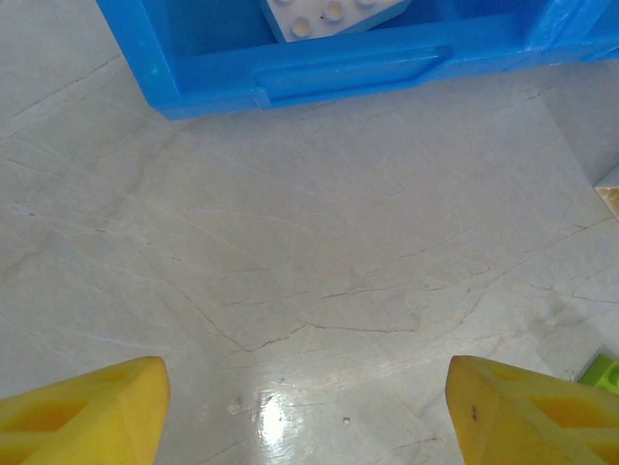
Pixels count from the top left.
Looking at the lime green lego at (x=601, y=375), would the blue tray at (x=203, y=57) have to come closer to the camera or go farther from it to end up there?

farther

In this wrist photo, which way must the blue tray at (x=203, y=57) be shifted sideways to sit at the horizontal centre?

right

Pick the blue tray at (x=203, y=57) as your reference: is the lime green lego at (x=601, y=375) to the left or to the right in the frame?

right

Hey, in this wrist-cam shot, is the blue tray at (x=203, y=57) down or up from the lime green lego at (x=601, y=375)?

up

